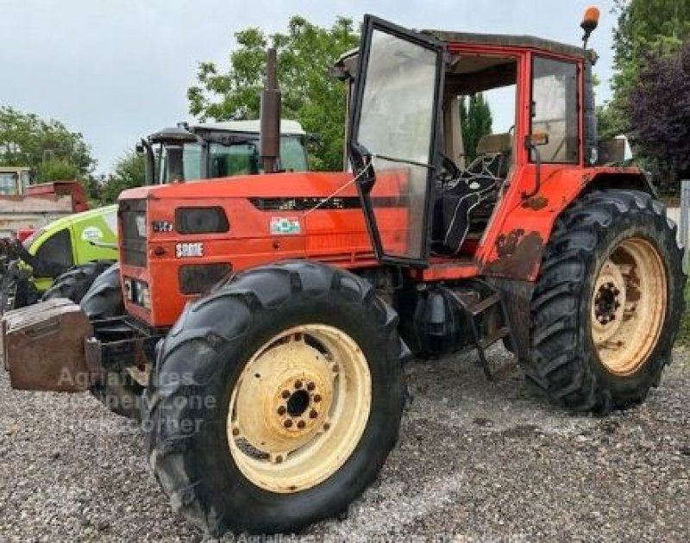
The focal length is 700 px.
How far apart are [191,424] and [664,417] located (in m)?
3.09

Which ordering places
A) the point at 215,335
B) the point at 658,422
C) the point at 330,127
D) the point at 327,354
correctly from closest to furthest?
the point at 215,335, the point at 327,354, the point at 658,422, the point at 330,127

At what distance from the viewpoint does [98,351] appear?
310 cm

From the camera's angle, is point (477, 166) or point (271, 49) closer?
point (271, 49)

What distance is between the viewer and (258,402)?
9.99ft

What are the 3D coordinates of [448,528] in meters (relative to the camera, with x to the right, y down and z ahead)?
(0.45, 1.12, 3.02)

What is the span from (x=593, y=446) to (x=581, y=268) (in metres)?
1.01

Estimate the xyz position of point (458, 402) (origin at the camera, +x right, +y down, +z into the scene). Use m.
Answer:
(0.77, 0.90, 4.74)

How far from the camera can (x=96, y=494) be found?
3.41 metres

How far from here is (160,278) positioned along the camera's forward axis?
3.32m

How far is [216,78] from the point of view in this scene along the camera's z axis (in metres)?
19.0

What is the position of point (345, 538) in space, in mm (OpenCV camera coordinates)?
(2, 1136, 2961)

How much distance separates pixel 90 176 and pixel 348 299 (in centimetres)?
4906

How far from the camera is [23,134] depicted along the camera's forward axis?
160 ft

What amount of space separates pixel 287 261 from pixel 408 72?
140 cm

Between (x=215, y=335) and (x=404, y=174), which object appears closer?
(x=215, y=335)

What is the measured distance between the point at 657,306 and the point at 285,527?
314cm

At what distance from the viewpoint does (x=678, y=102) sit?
51.6 feet

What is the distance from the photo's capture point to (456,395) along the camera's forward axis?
491 centimetres

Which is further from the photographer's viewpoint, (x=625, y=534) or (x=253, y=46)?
(x=253, y=46)

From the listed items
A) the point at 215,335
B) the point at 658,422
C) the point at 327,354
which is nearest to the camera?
the point at 215,335

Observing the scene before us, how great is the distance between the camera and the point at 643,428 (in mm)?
4141

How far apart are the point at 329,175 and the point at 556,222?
4.94 feet
